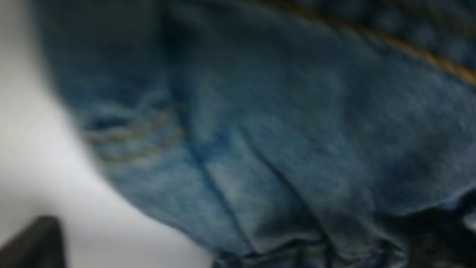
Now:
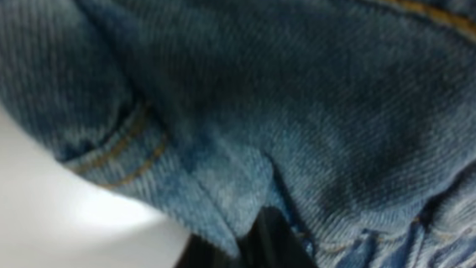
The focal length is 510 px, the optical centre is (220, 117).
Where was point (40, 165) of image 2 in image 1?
[71, 167]
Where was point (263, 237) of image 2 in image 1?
moved
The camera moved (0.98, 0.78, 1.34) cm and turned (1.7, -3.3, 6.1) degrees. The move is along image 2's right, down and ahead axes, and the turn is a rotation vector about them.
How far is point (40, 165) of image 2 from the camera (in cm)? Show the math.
Match in image 1: (71, 167)
Lens distortion: small
Corrected for the turn = (71, 167) rotated by (-1.7, 3.3, -6.1) degrees = (109, 195)
Shift in x = 109 - 40 = 69 px
Pixels from centre = 109 - 220 = -111 px
Depth = (focal length · move right - pixels from centre · move ahead) / shift = (510 · 0.98 - (-111) · 1.34) / 69 = (499.8 - (-148.74)) / 69 = 648.54 / 69 = 9.4 cm
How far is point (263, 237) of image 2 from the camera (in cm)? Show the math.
Match in image 1: it moved, so can't triangulate
Estimated depth ≈ 10.2 cm
